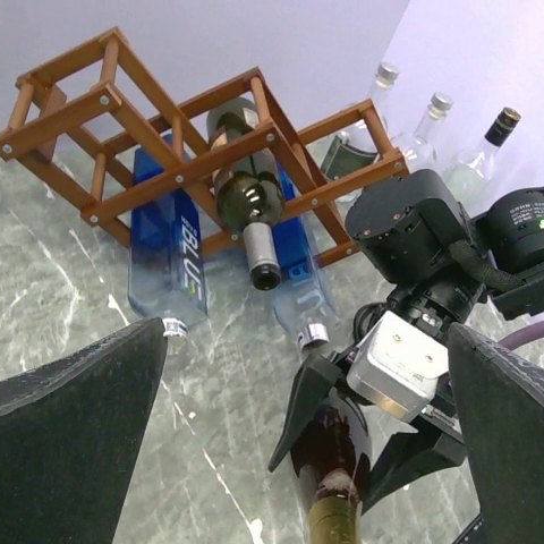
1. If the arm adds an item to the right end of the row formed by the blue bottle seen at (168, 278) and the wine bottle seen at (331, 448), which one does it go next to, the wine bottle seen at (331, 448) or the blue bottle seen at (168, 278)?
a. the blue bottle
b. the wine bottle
b.
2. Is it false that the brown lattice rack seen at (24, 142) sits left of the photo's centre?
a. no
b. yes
a.
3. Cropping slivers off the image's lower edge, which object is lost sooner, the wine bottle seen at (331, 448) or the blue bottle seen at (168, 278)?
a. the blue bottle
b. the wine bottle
b.
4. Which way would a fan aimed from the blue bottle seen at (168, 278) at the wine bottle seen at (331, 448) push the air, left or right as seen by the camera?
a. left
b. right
b.
